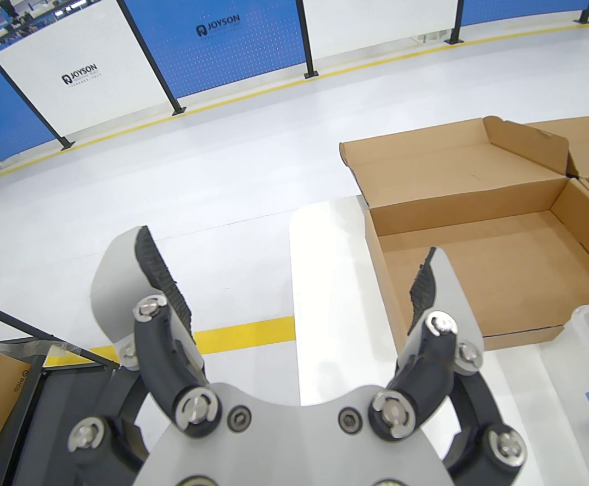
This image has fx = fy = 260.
which one closer to camera, pixel (198,290) or pixel (67,219)? Answer in a sentence.
Of pixel (198,290) and pixel (67,219), the camera is closer to pixel (198,290).

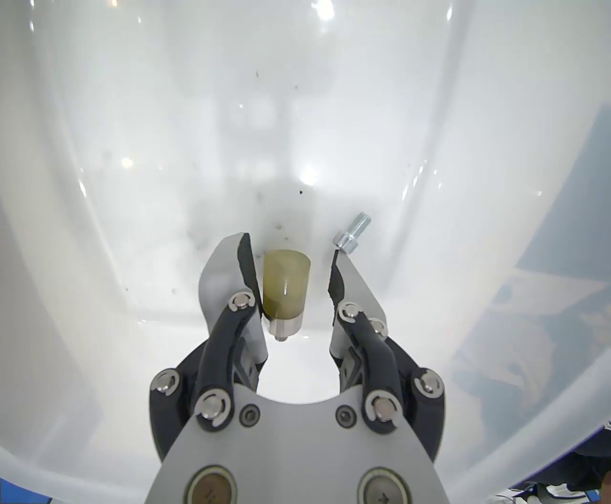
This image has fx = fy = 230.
which one closer to camera, pixel (196,475) or pixel (230,337)? Answer in a sentence.
Of pixel (196,475) and pixel (230,337), the camera is closer to pixel (196,475).

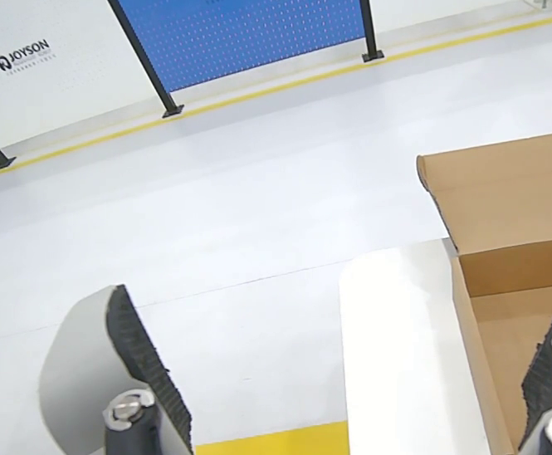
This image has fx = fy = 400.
which one closer to camera, pixel (457,124) or pixel (87,86)? Answer in a sentence.
Of pixel (457,124) and pixel (87,86), the camera is closer to pixel (457,124).

